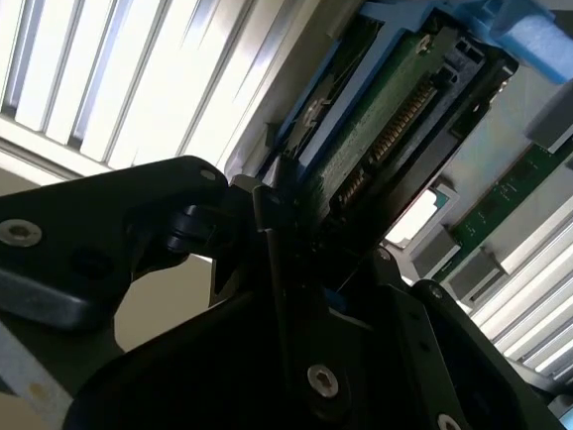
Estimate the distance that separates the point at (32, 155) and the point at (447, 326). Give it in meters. 0.27 m
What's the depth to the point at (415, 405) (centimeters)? 7 cm
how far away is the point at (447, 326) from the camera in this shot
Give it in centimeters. 10 cm
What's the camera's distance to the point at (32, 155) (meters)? 0.26 m
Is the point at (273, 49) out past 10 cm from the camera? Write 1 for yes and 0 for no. 1
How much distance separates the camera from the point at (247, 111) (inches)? 9 in
